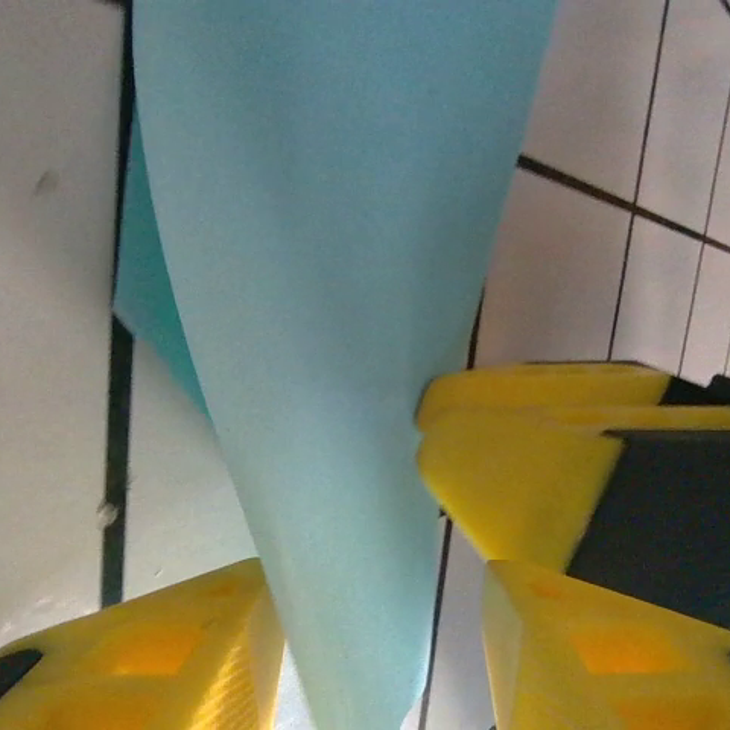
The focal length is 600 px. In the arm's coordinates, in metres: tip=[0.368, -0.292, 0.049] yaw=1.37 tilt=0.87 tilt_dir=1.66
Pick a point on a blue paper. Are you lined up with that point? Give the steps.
Blue paper: pixel (333, 143)
Going straight down, the gripper lands at: (237, 512)
Gap right in the image ≈ 0.025 m
Gap up in the image ≈ 0.070 m
Image right, in the arm's axes = (cos(yaw), sin(yaw)) = (cos(1.37), sin(1.37)) = (0.199, 0.980)
Image up, in the arm's axes = (-sin(yaw), cos(yaw)) = (-0.980, 0.199)
Move = gap right * image right + gap up * image up = 0.025 * (0.199, 0.980) + 0.070 * (-0.980, 0.199) = (-0.064, 0.038) m
Target = tip + move = (0.368, -0.292) + (-0.064, 0.038) = (0.304, -0.254) m
Distance to move = sqrt((-0.064)^2 + 0.038^2) = 0.074 m
Lined up (within 0.02 m)? 0.074 >= 0.02, so no
